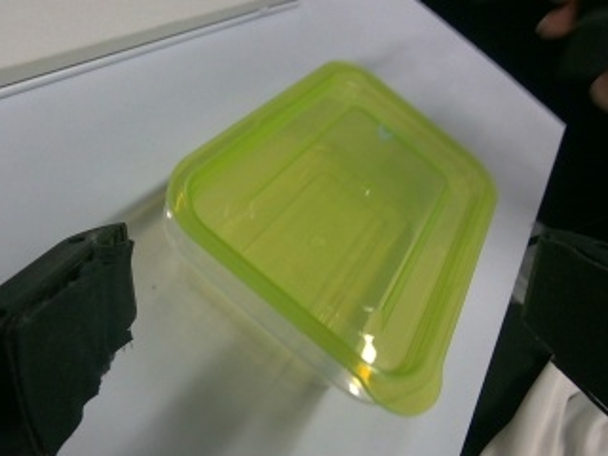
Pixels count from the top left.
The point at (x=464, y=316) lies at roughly 22.8 cm from the camera.
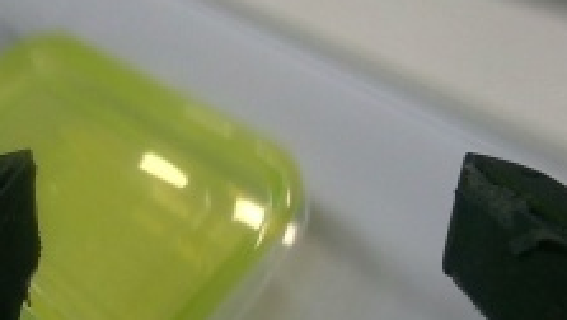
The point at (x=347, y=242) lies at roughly 21.3 cm from the camera.
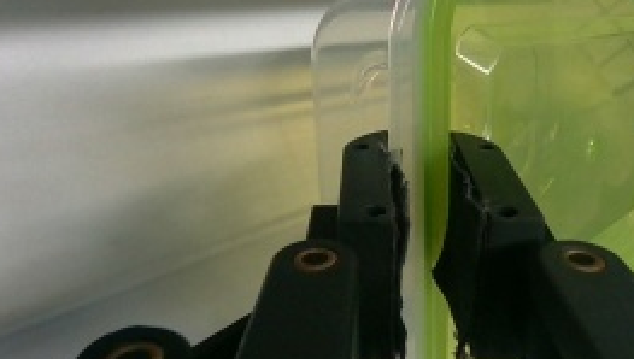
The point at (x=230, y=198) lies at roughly 16.1 cm from the camera.
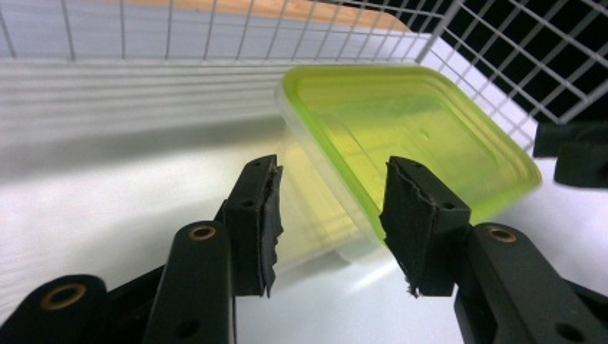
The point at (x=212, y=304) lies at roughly 5.2 cm from the camera.
